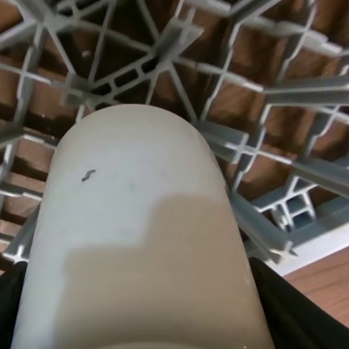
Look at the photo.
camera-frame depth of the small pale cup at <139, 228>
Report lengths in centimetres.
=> 7.3
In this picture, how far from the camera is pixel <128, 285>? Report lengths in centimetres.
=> 6.4
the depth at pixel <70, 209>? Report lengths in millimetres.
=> 79
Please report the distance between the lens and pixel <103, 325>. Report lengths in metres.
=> 0.059
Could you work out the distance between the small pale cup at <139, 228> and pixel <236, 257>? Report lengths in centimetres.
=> 2.6
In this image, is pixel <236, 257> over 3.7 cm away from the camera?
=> yes
